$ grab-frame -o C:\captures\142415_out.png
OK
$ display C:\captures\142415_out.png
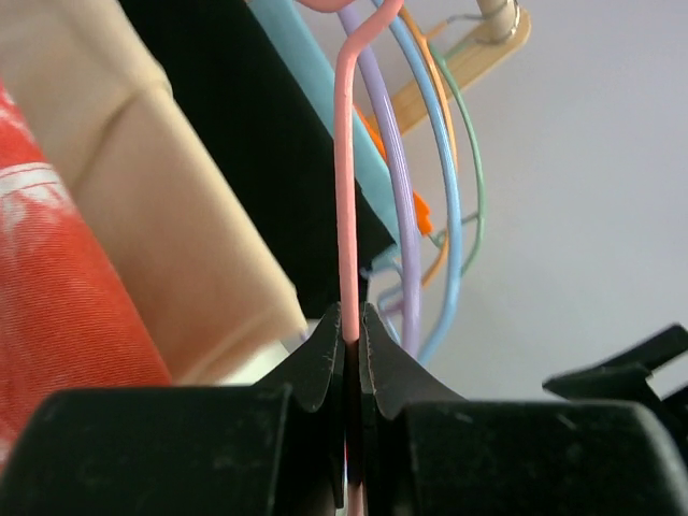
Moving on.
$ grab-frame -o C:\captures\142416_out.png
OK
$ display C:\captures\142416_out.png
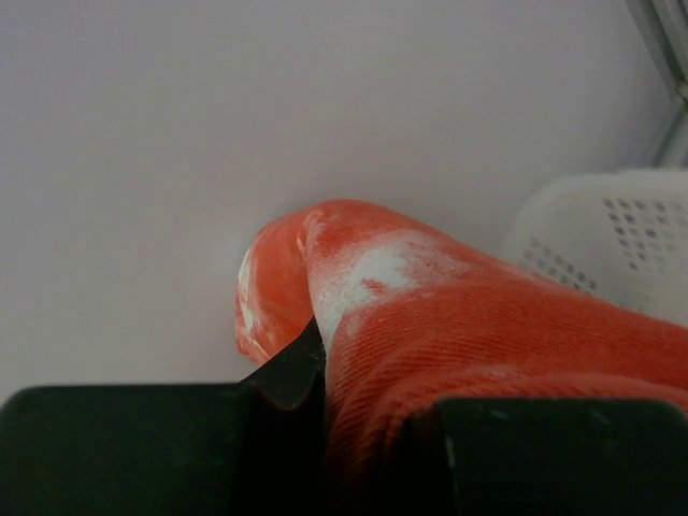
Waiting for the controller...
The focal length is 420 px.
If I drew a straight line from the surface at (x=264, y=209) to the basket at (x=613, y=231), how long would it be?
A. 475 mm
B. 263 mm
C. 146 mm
B. 263 mm
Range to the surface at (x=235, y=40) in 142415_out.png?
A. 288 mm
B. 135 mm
A. 288 mm
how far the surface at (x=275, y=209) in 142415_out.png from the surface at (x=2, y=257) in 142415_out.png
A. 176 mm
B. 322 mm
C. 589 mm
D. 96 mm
A. 176 mm
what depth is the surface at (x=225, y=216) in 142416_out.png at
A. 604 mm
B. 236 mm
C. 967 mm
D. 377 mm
B. 236 mm
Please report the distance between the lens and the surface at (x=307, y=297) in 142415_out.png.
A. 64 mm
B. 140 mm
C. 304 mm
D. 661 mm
C. 304 mm
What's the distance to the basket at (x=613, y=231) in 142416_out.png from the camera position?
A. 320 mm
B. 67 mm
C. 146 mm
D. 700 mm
A. 320 mm
